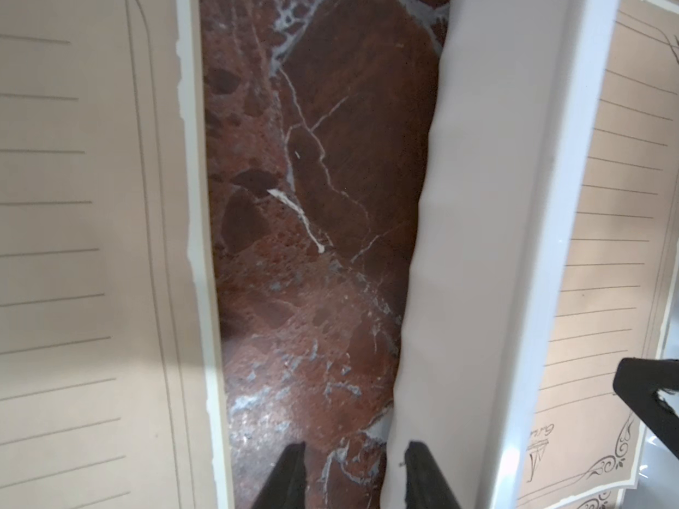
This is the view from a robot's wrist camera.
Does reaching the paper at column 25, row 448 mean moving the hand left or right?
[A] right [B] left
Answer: B
